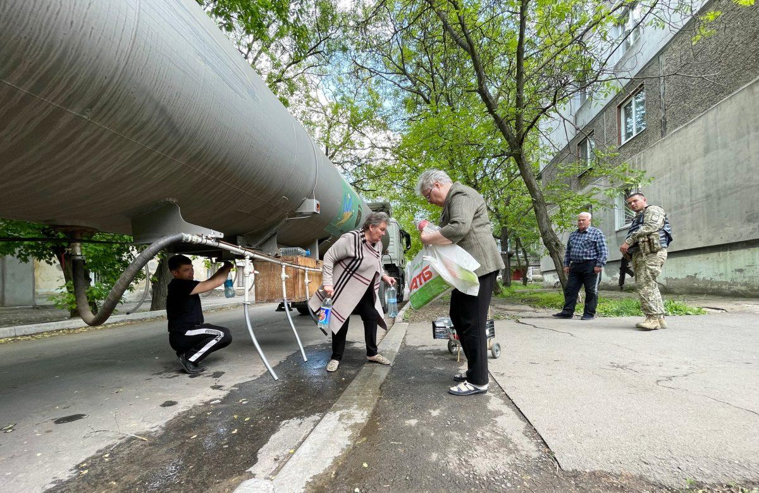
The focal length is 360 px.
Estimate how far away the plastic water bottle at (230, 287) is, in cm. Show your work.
Edge pixels: (229, 272), (233, 297)
Physical size ≈ 24.7 cm
Size in pixels = √((233 - 229)² + (297 - 272)²) = 25 px
Distance from the camera = focal length · physical size / size in pixels = 360 · 24.7 / 25 = 355.7 cm
